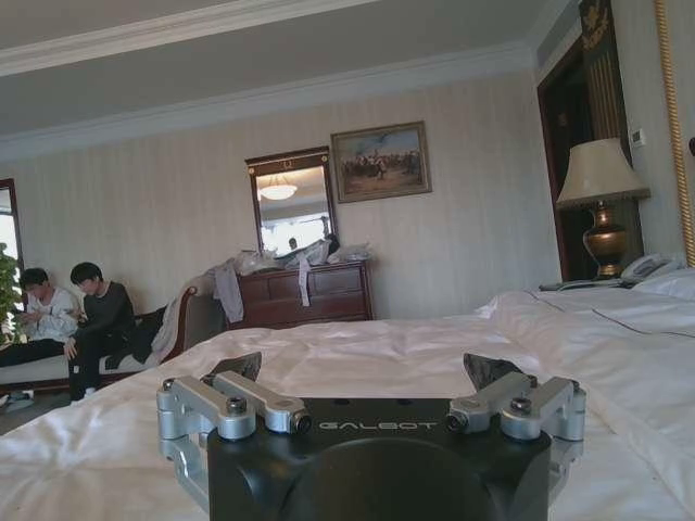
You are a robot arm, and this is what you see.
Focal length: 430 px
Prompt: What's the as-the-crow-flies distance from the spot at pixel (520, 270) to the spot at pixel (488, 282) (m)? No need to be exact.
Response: 0.3

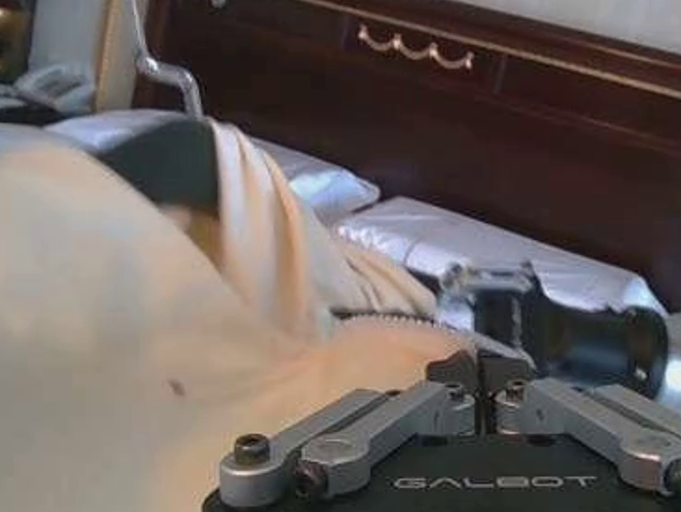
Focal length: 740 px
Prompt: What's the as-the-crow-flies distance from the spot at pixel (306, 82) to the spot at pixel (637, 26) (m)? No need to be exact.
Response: 0.9

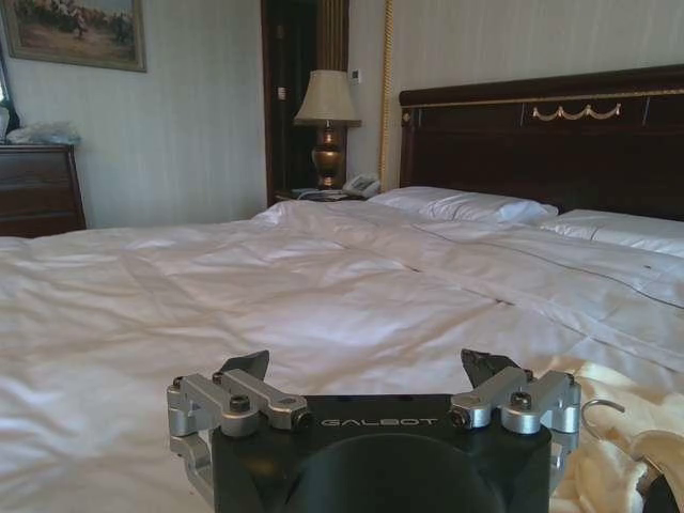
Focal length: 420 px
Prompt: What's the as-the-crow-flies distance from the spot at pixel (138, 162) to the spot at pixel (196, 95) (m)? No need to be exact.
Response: 0.7

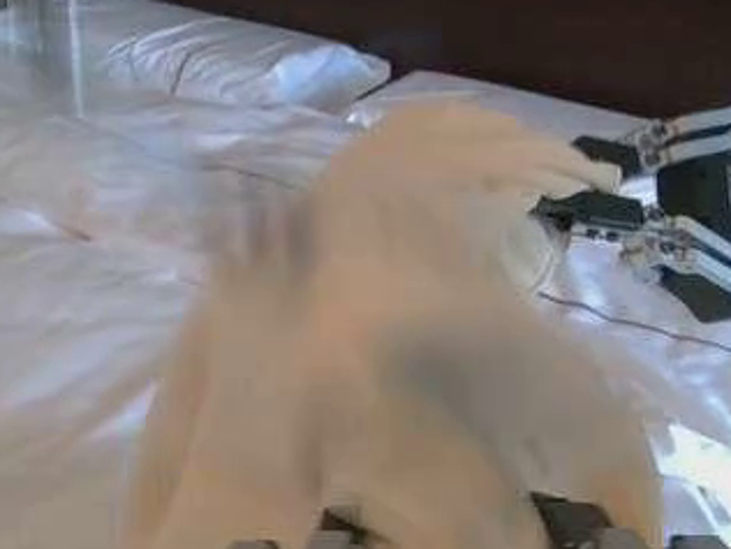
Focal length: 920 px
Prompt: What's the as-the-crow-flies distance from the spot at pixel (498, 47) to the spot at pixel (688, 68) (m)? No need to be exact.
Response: 0.4

